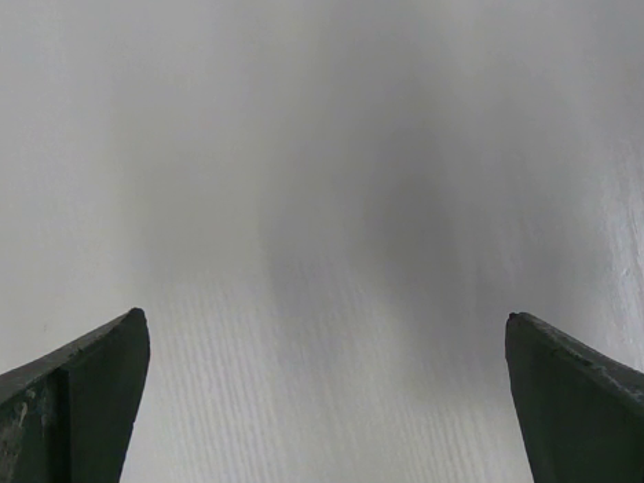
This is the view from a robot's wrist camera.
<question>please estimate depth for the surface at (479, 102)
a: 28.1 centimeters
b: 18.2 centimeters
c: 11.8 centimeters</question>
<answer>b</answer>
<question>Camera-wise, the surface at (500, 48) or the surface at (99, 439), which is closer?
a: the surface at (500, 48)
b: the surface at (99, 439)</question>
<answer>b</answer>
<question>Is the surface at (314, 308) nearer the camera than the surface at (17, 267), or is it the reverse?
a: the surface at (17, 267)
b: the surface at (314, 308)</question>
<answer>b</answer>
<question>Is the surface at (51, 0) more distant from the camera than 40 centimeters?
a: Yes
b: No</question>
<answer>b</answer>
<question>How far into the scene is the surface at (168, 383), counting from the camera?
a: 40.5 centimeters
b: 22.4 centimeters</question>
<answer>b</answer>
